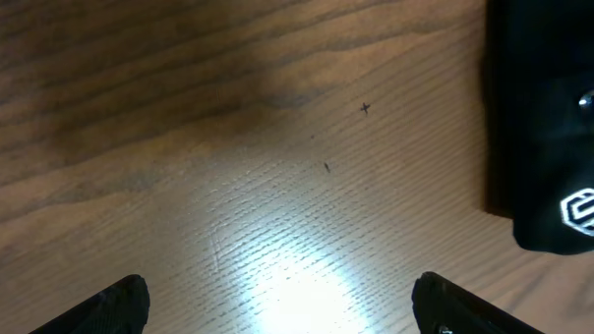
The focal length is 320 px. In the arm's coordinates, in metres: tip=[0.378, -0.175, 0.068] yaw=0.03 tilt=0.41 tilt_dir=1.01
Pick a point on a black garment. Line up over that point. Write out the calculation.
Black garment: at (540, 29)
Where the gripper would land: (246, 223)
Gap right in the picture ≈ 0.147 m
Gap up in the picture ≈ 0.102 m
Picture right, in the arm's axes = (cos(yaw), sin(yaw)) = (cos(0.03), sin(0.03)) = (1.000, 0.030)
Picture up, in the arm's axes = (-sin(yaw), cos(yaw)) = (-0.030, 1.000)
Move = gap right × picture right + gap up × picture up = 0.147 × (1.000, 0.030) + 0.102 × (-0.030, 1.000) = (0.144, 0.106) m
Goal = tip + move = (0.378, -0.175) + (0.144, 0.106) = (0.522, -0.069) m
Length of the move = √(0.144² + 0.106²) = 0.179 m
Lined up before moving (within 0.02 m)? 0.179 ≥ 0.02, so no
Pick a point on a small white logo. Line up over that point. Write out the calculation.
Small white logo: at (577, 204)
Where the gripper would land: (246, 223)
Gap right in the picture ≈ 0.165 m
Gap up in the picture ≈ 0.013 m
Picture right, in the arm's axes = (cos(yaw), sin(yaw)) = (cos(0.03), sin(0.03)) = (1.000, 0.030)
Picture up, in the arm's axes = (-sin(yaw), cos(yaw)) = (-0.030, 1.000)
Move = gap right × picture right + gap up × picture up = 0.165 × (1.000, 0.030) + 0.013 × (-0.030, 1.000) = (0.165, 0.018) m
Goal = tip + move = (0.378, -0.175) + (0.165, 0.018) = (0.543, -0.157) m
Length of the move = √(0.165² + 0.018²) = 0.166 m
Lined up before moving (within 0.02 m)? 0.166 ≥ 0.02, so no
